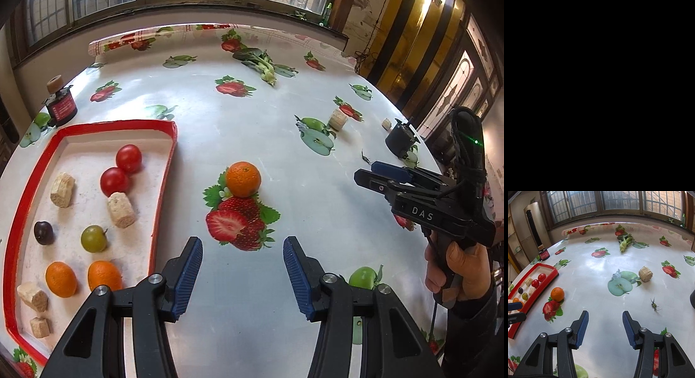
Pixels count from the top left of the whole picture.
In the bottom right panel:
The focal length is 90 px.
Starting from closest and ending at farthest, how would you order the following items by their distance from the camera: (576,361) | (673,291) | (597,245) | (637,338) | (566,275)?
(637,338), (576,361), (673,291), (566,275), (597,245)

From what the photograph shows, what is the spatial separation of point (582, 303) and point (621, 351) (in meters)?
0.127

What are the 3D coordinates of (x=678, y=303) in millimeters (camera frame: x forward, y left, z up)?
(146, -180, -42)

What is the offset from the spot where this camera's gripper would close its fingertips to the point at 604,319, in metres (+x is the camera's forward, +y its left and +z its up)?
(0.033, 0.001, -0.021)

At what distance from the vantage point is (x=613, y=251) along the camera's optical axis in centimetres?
32.8

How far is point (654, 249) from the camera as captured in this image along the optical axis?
0.315 meters

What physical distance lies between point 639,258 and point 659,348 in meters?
0.280

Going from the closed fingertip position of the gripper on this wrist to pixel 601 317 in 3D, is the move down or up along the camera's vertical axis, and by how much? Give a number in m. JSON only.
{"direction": "down", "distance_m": 0.019}

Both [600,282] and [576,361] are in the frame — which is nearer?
[576,361]

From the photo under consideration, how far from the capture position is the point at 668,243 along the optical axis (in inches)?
13.85

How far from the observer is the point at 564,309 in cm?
18.7

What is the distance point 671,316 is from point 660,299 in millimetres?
50

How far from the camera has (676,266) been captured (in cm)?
23.2

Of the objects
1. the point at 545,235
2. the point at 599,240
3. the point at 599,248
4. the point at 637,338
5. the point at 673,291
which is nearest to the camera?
the point at 637,338

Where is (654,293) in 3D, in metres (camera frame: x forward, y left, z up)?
(0.179, -0.124, -0.019)

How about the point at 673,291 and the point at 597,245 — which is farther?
the point at 597,245

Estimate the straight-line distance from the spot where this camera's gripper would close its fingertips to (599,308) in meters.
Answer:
0.052

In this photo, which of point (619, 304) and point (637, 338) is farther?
point (619, 304)

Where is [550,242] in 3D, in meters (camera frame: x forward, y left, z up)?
(1.665, 1.198, 1.005)

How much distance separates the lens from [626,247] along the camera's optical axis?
345 millimetres

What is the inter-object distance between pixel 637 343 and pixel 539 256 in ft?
1.834

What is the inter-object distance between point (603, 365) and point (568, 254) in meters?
0.425

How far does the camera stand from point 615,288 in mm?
205

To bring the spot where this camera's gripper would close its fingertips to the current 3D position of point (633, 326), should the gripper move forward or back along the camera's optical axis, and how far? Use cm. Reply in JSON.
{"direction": "back", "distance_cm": 4.8}

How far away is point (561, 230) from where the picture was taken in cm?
146.7

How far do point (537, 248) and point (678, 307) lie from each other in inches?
94.40

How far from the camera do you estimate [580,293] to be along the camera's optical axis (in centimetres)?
21.2
